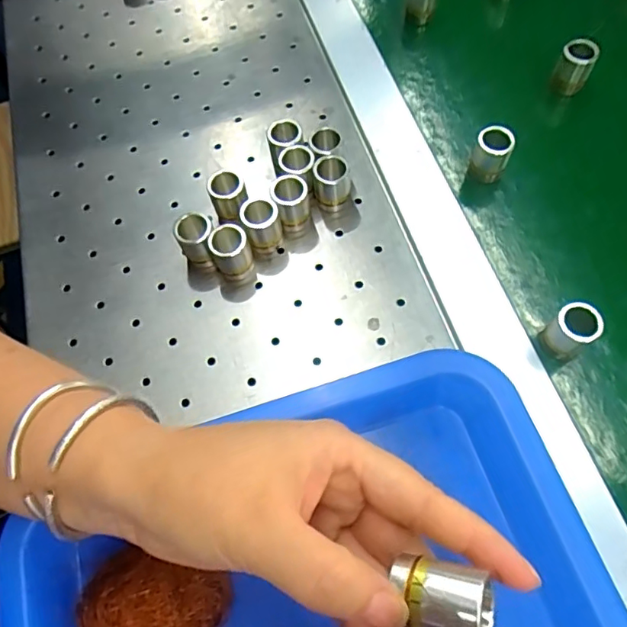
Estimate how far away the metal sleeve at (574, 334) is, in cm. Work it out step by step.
Edges: (545, 349), (598, 310)
Actual size ≈ 3.7 cm
Size in pixels = sqrt((598 - 545)^2 + (349 - 310)^2) = 66 px
Focal length ≈ 530 px
Depth = focal length * actual size / size in pixels = 530 * 3.7 / 66 = 29.7 cm
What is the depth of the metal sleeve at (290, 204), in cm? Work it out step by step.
Edges: (286, 174), (296, 234)
Actual size ≈ 3.8 cm
Size in pixels = sqrt((296 - 286)^2 + (234 - 174)^2) = 61 px
Depth = focal length * actual size / size in pixels = 530 * 3.8 / 61 = 33.0 cm
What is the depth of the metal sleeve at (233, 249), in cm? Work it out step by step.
Edges: (221, 224), (242, 281)
Actual size ≈ 3.7 cm
Size in pixels = sqrt((242 - 221)^2 + (281 - 224)^2) = 61 px
Depth = focal length * actual size / size in pixels = 530 * 3.7 / 61 = 32.1 cm
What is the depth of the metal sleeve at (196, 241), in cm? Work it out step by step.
Edges: (196, 212), (196, 268)
Actual size ≈ 3.4 cm
Size in pixels = 268 - 212 = 56 px
Depth = focal length * actual size / size in pixels = 530 * 3.4 / 56 = 32.2 cm
